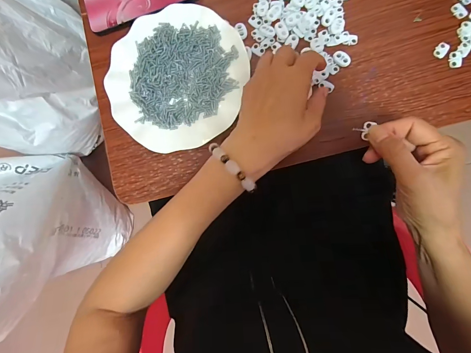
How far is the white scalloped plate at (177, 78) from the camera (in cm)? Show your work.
Opposite edges: (177, 3), (177, 151)
Real span ≈ 19.1 cm
Apparent span = 151 - 3 = 148 px
Focal length ≈ 280 px
Distance from the camera = focal length × real span / apparent span = 280 × 19.1 / 148 = 36.1 cm
